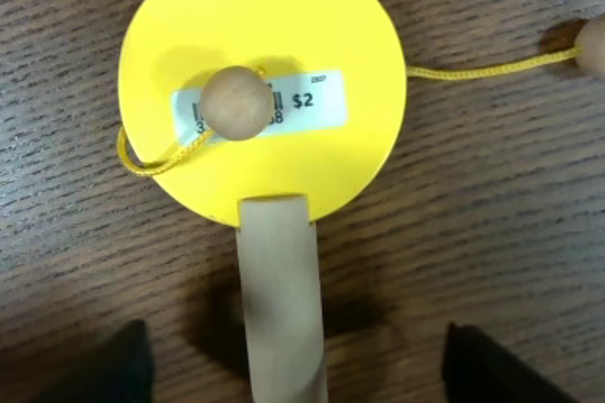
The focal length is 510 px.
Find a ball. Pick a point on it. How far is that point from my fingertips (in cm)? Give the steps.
Where the fingertips would meet: pixel (310, 345), depth ≈ 9.5 cm
Ball: pixel (238, 97), depth ≈ 7.8 cm
Forward = object depth - fingertip depth = 7.8 - 9.5 = -1.7 cm
Right of the fingertips ≈ -1.1 cm
Down from the fingertips ≈ -4.4 cm
Total distance = √(forward² + right² + down²) = √((-1.7)² + (-1.1)² + (-4.4)²) = 4.8 cm
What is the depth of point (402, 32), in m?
0.10
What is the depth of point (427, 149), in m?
0.10
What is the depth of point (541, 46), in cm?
10.1
